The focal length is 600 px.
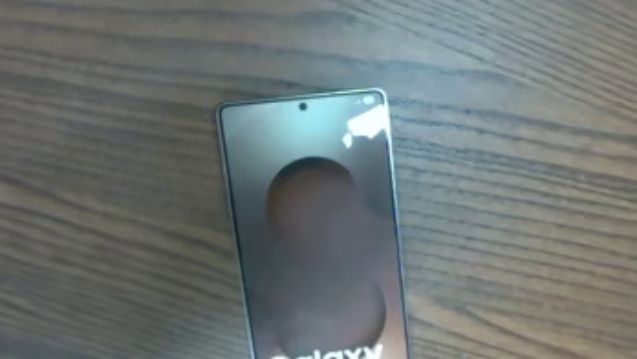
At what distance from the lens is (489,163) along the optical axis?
0.977ft

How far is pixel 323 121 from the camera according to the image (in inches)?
11.02

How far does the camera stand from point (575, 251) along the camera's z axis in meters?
0.31

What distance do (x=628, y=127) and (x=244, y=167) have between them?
201 mm

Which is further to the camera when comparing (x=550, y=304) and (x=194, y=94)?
(x=550, y=304)

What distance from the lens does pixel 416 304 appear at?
11.99 inches

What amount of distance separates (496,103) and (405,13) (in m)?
0.06

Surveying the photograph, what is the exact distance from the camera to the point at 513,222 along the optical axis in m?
0.30

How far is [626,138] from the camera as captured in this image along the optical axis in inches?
11.83

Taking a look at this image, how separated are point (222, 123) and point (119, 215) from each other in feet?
0.21

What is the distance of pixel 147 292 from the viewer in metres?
0.30

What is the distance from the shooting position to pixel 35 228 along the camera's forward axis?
0.29 metres

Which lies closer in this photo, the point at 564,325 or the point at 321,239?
the point at 321,239

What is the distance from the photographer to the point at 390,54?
28.9 cm

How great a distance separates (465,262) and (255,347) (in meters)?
0.11

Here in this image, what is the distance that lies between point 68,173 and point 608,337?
29.1 cm

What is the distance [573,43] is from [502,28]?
4.0 cm

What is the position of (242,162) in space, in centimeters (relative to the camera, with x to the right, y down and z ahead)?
(-3.4, -0.8, 28.2)

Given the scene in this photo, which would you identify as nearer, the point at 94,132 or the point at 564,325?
the point at 94,132

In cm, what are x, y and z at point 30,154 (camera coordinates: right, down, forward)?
(-12.6, -1.1, 28.5)

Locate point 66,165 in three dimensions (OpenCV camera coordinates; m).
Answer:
(-0.111, -0.006, 0.287)
